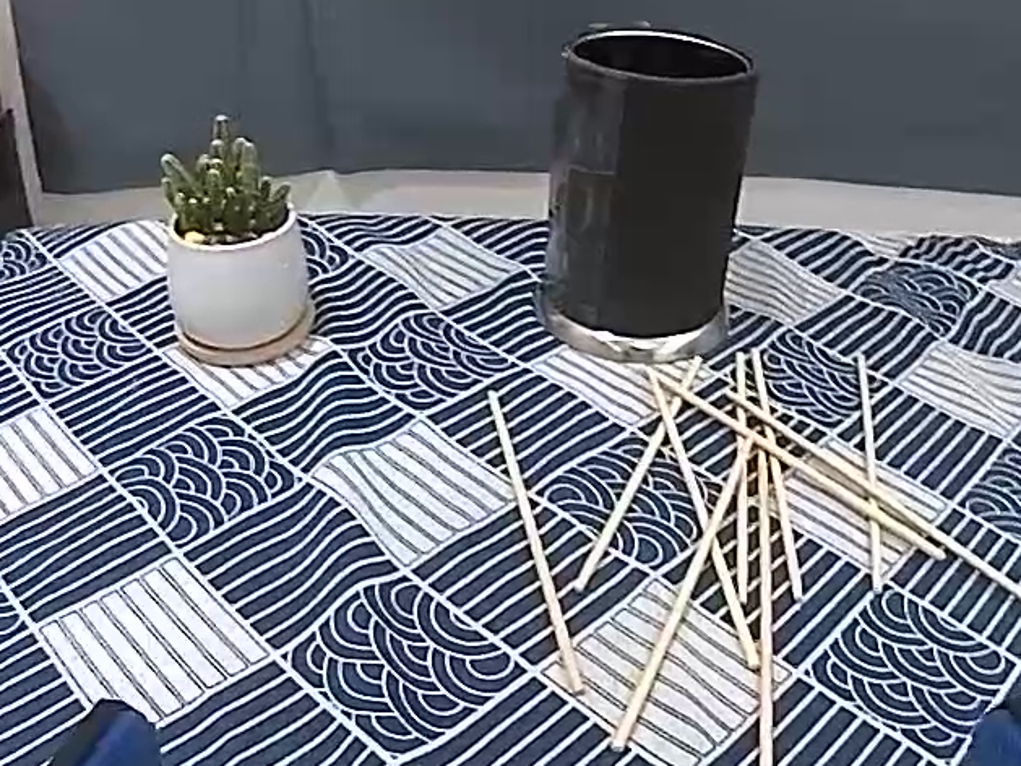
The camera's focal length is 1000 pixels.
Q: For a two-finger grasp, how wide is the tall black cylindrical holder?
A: The tall black cylindrical holder: about 4.0 inches.
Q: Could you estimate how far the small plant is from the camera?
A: Close to 19.5 inches.
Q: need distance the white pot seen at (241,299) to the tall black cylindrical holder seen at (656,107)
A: That's roughly 9.4 inches.
